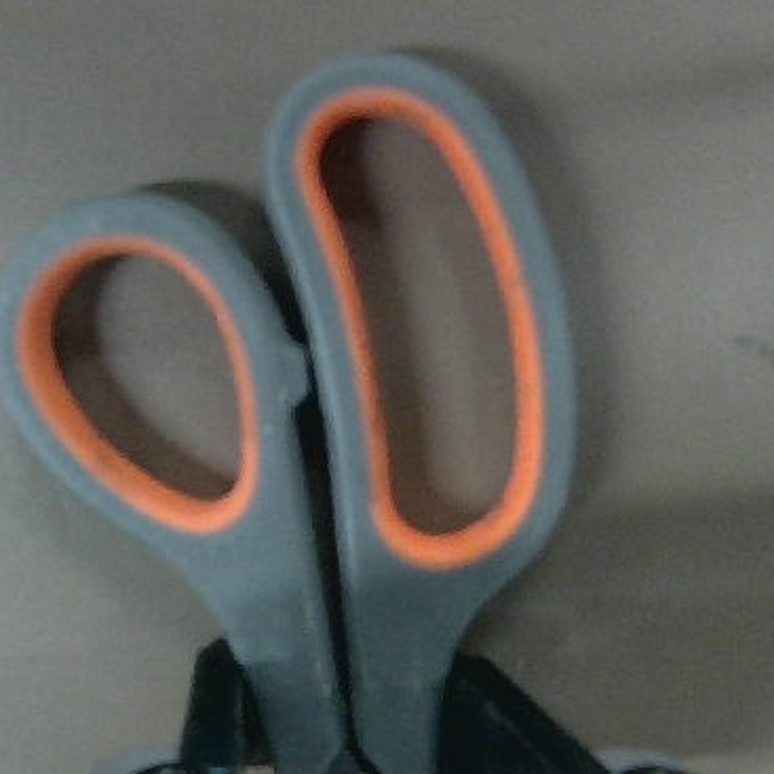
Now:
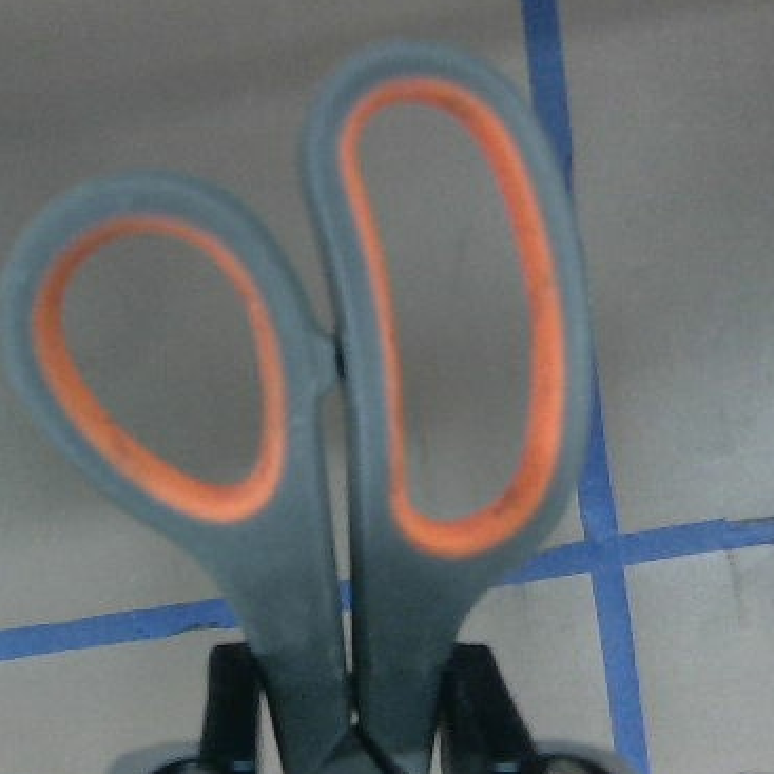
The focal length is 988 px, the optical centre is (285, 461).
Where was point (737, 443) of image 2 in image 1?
out of view
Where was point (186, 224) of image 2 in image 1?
moved
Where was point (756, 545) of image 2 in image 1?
out of view
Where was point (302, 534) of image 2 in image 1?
moved
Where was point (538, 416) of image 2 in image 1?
moved
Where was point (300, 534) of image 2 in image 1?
moved
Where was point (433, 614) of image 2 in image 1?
moved
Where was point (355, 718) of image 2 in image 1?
moved
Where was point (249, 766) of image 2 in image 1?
on the gripper
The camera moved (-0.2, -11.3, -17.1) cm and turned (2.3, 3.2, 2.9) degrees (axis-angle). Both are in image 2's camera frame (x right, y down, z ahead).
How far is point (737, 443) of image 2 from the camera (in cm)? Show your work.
Match in image 1: out of view, so can't triangulate
Depth by eye ≈ 30.0 cm
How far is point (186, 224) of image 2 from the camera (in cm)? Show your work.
Match in image 1: it moved, so can't triangulate
Depth by eye ≈ 13.1 cm
